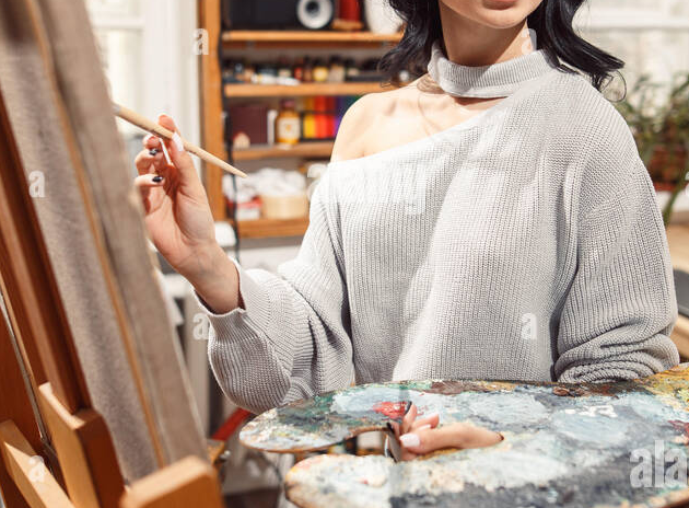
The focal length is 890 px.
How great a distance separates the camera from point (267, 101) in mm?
2674

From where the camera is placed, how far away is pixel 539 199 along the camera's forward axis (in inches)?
34.7

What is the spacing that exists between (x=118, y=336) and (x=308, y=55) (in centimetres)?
226

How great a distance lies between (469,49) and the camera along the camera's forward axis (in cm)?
94

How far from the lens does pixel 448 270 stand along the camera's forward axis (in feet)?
2.93

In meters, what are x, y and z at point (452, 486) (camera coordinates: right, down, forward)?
(0.08, 0.17, 0.66)

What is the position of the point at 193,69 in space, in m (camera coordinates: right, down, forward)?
(-0.46, -0.57, 2.72)

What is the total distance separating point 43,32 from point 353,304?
499 millimetres

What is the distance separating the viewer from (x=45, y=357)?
0.74m

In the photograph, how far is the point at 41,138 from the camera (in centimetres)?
61

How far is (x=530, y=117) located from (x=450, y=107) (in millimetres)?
96

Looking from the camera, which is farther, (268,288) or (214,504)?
(268,288)

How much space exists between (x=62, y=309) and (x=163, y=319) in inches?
7.3

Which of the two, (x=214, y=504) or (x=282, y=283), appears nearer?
(x=214, y=504)

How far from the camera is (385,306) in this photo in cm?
95

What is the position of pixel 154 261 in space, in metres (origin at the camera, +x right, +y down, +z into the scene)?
(-0.12, 0.00, 0.59)

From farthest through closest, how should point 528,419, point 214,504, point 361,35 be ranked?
point 361,35 > point 528,419 > point 214,504

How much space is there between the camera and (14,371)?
1.01m

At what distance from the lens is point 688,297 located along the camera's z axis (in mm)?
2514

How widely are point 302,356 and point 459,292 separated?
0.59ft

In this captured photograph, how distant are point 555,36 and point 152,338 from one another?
0.59 metres

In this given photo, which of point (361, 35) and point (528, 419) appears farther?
point (361, 35)

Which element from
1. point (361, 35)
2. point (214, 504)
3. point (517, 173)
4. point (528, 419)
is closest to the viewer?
point (214, 504)
